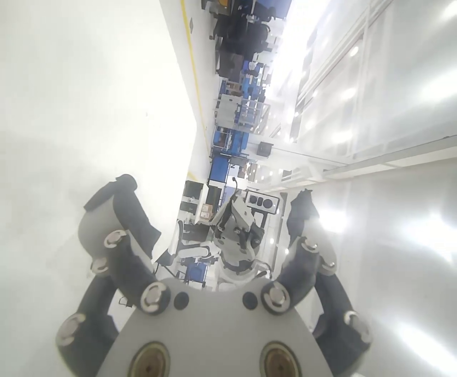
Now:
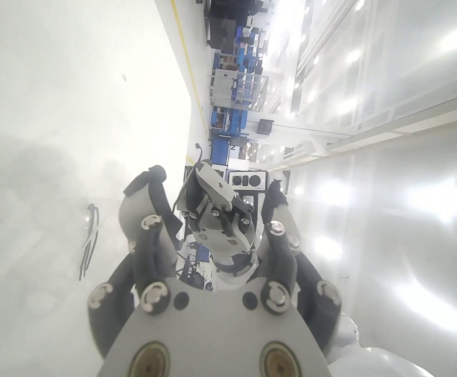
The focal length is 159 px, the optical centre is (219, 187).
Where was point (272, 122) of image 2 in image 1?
[271, 145]
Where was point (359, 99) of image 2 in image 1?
[354, 131]
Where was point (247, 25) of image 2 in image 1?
[253, 60]
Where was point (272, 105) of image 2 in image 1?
[272, 130]
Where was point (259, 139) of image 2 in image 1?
[259, 160]
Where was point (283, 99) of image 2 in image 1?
[283, 125]
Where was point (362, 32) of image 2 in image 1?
[356, 74]
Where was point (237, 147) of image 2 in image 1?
[236, 166]
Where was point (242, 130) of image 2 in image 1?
[242, 151]
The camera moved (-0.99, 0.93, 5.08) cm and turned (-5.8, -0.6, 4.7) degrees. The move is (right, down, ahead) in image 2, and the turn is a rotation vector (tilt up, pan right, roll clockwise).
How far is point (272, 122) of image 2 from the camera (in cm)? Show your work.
Match in image 1: (271, 145)
Lens distortion: small
With the camera's turn undone = (271, 145) rotated by (5.8, 0.6, -4.7) degrees = (270, 123)
Shift in x = 270 − 272 = -2 px, too small to triangulate
Estimated depth ≈ 543.3 cm
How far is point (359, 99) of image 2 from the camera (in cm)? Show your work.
Match in image 1: (354, 131)
Lens distortion: small
With the camera's turn undone = (354, 131) rotated by (5.8, 0.6, -4.7) degrees = (357, 100)
Shift in x = 357 − 359 = -2 px, too small to triangulate
Estimated depth ≈ 435.4 cm
